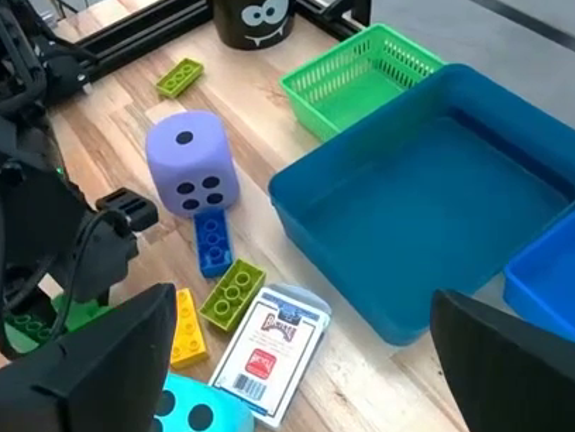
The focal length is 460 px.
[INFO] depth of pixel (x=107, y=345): 7 centimetres
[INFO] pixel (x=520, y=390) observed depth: 8 centimetres
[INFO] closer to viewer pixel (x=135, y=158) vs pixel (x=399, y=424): pixel (x=399, y=424)
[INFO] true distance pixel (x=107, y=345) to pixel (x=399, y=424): 34 centimetres
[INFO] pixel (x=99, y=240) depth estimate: 32 centimetres
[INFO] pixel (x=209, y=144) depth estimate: 43 centimetres
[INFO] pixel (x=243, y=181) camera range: 51 centimetres
